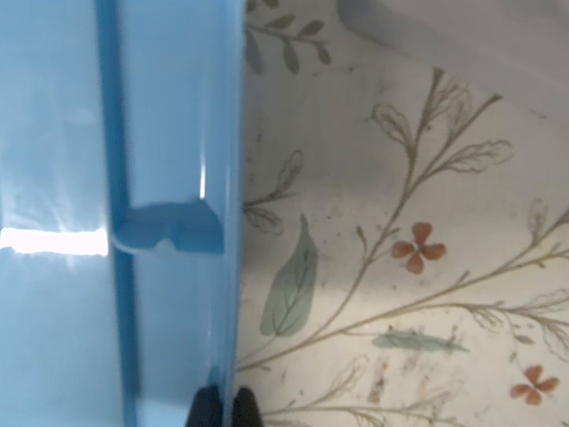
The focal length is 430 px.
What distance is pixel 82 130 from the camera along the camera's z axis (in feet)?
0.252

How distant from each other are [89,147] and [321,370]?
92 millimetres

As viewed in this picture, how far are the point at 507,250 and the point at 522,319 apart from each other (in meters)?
0.023

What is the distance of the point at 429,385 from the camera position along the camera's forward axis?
14.5 cm

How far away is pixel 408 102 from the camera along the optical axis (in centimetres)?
10.9

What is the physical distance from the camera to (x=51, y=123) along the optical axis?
0.075 m

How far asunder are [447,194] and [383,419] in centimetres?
7.1

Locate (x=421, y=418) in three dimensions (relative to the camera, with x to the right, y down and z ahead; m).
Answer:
(0.041, 0.059, 0.149)

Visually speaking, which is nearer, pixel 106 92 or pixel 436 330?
pixel 106 92

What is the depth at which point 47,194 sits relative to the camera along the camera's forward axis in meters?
0.080

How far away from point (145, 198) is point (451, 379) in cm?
10.9

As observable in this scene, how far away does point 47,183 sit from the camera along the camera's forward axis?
0.260ft

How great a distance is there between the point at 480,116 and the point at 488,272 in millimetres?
43

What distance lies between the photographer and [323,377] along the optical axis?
13.7 cm

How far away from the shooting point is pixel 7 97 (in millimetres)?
71

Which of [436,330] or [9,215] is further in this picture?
[436,330]

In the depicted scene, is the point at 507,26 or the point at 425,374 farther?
the point at 425,374

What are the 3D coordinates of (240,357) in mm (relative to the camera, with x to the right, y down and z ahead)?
(-14, 38, 129)

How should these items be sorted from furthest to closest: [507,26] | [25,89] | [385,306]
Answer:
[385,306]
[507,26]
[25,89]

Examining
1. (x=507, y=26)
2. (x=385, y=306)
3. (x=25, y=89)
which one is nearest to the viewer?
(x=25, y=89)

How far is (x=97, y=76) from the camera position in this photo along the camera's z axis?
74mm

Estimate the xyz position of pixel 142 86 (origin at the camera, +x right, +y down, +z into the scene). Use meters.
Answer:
(-0.028, -0.023, 0.079)
